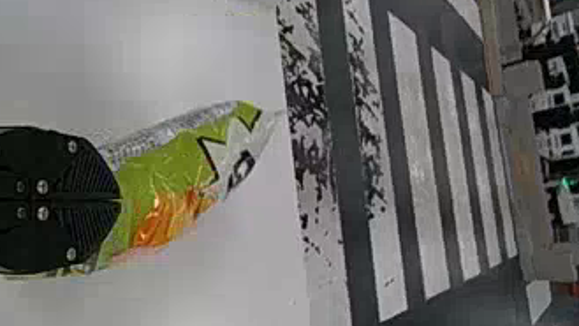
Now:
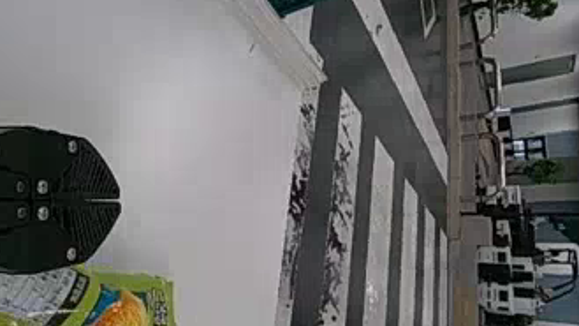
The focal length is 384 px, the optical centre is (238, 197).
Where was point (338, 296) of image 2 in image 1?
[383, 188]
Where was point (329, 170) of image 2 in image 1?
[345, 65]
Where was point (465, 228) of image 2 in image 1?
[510, 81]
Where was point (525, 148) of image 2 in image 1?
out of view
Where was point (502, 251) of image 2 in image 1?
[558, 92]
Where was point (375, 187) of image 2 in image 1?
[399, 68]
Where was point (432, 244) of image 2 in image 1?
[474, 108]
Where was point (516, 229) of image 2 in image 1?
[573, 63]
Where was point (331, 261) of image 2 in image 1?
[368, 156]
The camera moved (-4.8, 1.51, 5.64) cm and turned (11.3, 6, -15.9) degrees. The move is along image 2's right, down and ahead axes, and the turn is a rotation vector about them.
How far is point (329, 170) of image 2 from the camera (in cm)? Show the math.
Match in image 1: (345, 65)
Lens distortion: small
Corrected for the turn = (345, 65) rotated by (-11.3, -6, 15.9) degrees = (320, 173)
Parallax in x = 320 - 329 = -9 px, too small to triangulate
Estimated depth ≈ 249.0 cm
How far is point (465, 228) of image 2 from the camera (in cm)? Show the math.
Match in image 1: (510, 81)
Lens distortion: small
Corrected for the turn = (510, 81) rotated by (-11.3, -6, 15.9) degrees = (459, 230)
Parallax in x = 459 - 465 = -6 px, too small to triangulate
Estimated depth ≈ 586.8 cm
